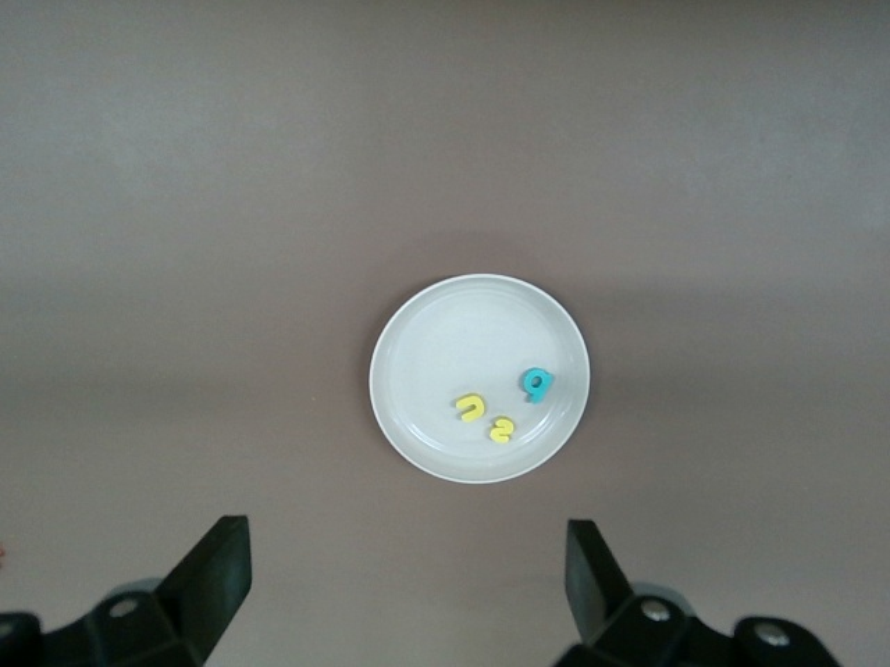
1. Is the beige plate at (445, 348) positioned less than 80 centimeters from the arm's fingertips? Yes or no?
yes
